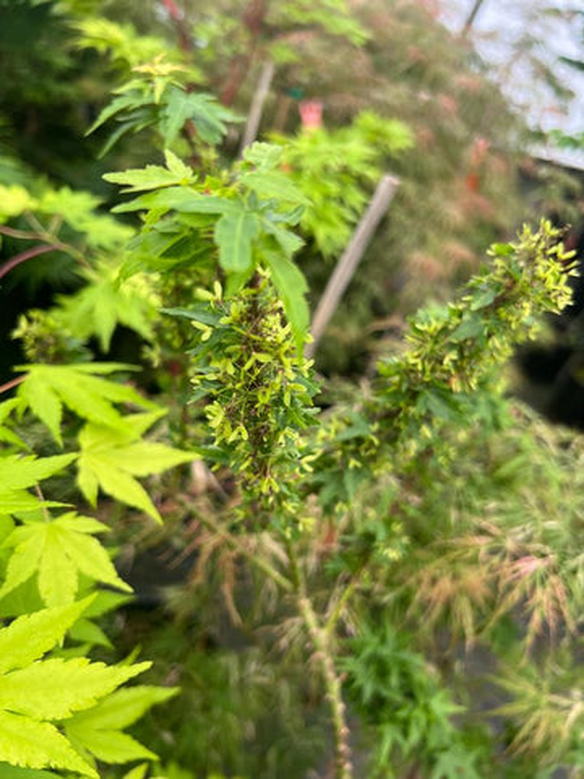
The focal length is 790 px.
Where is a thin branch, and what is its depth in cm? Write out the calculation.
Pixel: (245, 552)
Edges: (200, 515), (291, 589)
Size in pixels = sqrt((291 - 200)^2 + (589 - 515)^2) = 117 px
Physical size ≈ 6.1 cm
Depth = focal length * physical size / size in pixels = 790 * 6.1 / 117 = 41.2 cm
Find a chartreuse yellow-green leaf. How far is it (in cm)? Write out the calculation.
Pixel: (77, 393)
Edges: (18, 390), (153, 404)
Size in pixels = sqrt((153 - 18)^2 + (404 - 390)^2) = 136 px
Physical size ≈ 5.9 cm
Depth = focal length * physical size / size in pixels = 790 * 5.9 / 136 = 34.3 cm
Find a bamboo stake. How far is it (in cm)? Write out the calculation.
Pixel: (351, 258)
Edges: (307, 356), (393, 176)
Size in pixels = sqrt((393 - 307)^2 + (356 - 176)^2) = 199 px
Physical size ≈ 11.9 cm
Depth = focal length * physical size / size in pixels = 790 * 11.9 / 199 = 47.2 cm
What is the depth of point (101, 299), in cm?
46.6
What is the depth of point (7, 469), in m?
0.280
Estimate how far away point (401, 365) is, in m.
0.342
